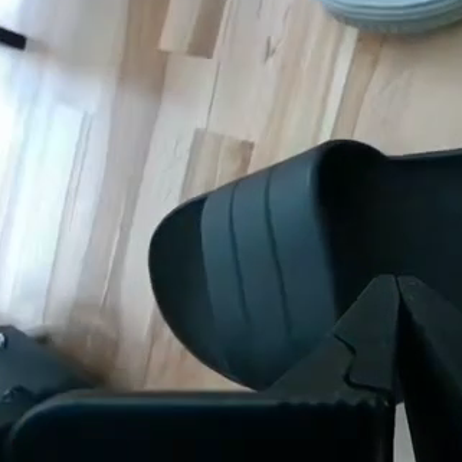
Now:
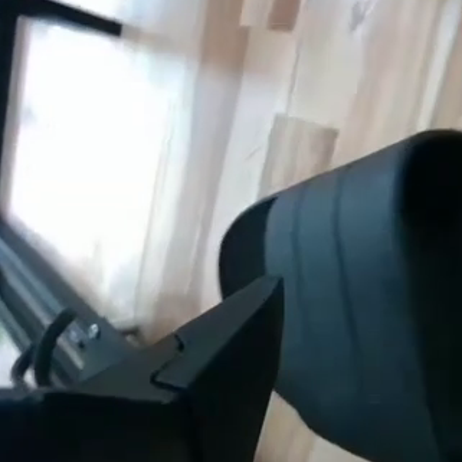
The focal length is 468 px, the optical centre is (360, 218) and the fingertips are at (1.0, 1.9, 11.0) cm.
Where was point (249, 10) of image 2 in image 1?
[169, 36]
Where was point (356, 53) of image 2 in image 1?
[268, 79]
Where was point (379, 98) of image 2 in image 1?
[288, 117]
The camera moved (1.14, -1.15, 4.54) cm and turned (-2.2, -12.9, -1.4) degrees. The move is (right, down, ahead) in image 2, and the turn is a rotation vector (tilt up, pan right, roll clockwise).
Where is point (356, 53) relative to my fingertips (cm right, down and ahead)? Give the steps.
In image 1: (268, 79)
Lens distortion: small
With the camera's turn undone = (268, 79) rotated by (2.2, 12.9, 1.4) degrees = (378, 61)
Disparity in x = 378 - 356 = 22 px
Pixels from centre = 378 - 360 = 18 px
Depth = (focal length · move right - pixels from centre · move ahead) / disparity = (468 · 1.14 - 18 · 4.54) / 22 = (533.52 - 81.72) / 22 = 451.8 / 22 = 20.5 cm
Right of the camera = (x - centre x) · depth / focal length = (356 - 360) · 20.5 / 468 = -0.2 cm
Down from the camera = (y - centre y) · depth / focal length = (53 - 218) · 20.5 / 468 = -7.2 cm
Offset = (right, down, depth) - fingertips = (-0.2, -7.2, 20.5) - (1.0, 1.9, 11.0) = (-1.2, -9.1, 9.5) cm
Between the fingers? no
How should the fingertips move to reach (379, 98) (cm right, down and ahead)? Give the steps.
In image 1: (288, 117)
Lens distortion: small
With the camera's turn undone = (288, 117) rotated by (2.2, 12.9, 1.4) degrees = (397, 98)
Disparity in x = 397 - 379 = 18 px
Pixels from centre = 397 - 360 = 37 px
Depth = (focal length · move right - pixels from centre · move ahead) / disparity = (468 · 1.14 - 37 · 4.54) / 18 = (533.52 - 167.98) / 18 = 365.54 / 18 = 20.3 cm
Right of the camera = (x - centre x) · depth / focal length = (379 - 360) · 20.3 / 468 = 0.8 cm
Down from the camera = (y - centre y) · depth / focal length = (98 - 218) · 20.3 / 468 = -5.2 cm
Offset = (right, down, depth) - fingertips = (0.8, -5.2, 20.3) - (1.0, 1.9, 11.0) = (-0.2, -7.1, 9.3) cm
Between the fingers? no
